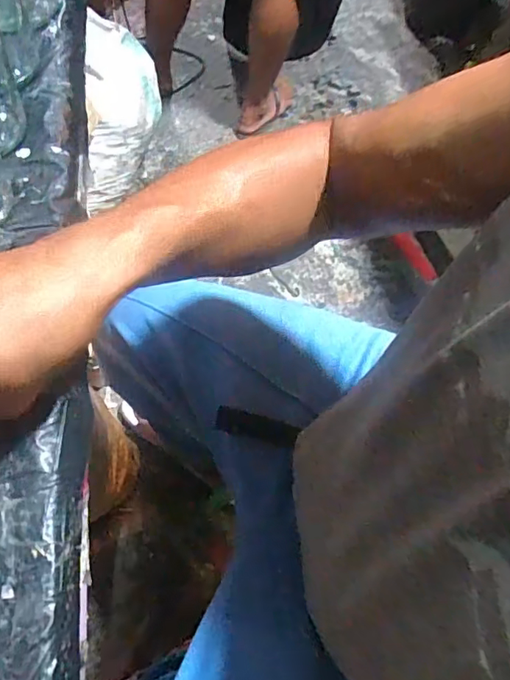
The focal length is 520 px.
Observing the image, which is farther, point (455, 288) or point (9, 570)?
point (455, 288)

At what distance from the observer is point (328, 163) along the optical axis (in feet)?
1.217

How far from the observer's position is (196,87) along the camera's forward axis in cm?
149.4

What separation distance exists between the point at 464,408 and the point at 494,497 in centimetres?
4.4

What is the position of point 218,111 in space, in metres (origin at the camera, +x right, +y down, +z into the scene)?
(-0.123, -0.653, 1.460)

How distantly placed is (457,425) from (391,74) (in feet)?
5.320

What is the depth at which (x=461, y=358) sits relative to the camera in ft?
0.946

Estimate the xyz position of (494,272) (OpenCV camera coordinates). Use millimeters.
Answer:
(117, -37, 305)

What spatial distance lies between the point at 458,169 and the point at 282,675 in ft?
1.317

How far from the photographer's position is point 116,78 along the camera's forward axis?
1.088 meters

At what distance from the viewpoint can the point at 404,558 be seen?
0.308 m

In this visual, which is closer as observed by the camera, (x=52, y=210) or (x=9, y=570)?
(x=9, y=570)

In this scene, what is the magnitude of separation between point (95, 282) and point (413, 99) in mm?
241

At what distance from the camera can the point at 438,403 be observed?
30.0cm

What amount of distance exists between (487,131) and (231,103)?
1329 mm

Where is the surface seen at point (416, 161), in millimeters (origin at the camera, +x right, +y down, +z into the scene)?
(85, -104, 323)

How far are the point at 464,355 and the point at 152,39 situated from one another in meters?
1.327

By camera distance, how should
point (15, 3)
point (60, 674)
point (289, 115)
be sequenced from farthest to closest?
point (289, 115) → point (15, 3) → point (60, 674)

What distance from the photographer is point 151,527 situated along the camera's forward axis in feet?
3.206

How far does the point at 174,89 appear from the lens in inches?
58.69

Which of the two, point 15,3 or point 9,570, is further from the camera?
point 15,3

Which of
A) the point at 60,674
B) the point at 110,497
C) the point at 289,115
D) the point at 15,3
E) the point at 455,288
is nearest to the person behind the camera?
the point at 60,674

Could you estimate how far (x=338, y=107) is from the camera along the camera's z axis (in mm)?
1586
